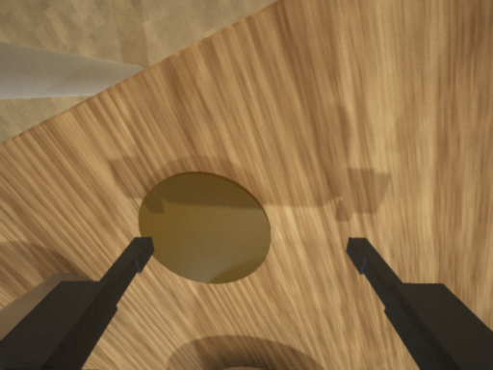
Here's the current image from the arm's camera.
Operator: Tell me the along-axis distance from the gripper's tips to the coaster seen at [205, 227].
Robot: roughly 2.3 cm
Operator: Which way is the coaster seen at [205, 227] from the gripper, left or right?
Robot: left
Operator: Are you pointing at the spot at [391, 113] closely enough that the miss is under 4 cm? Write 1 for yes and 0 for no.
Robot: 0
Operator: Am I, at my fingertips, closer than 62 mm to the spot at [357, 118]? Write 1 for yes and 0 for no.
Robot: 0
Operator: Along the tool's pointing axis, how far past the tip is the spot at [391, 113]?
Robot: roughly 1.7 cm
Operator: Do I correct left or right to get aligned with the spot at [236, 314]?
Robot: left
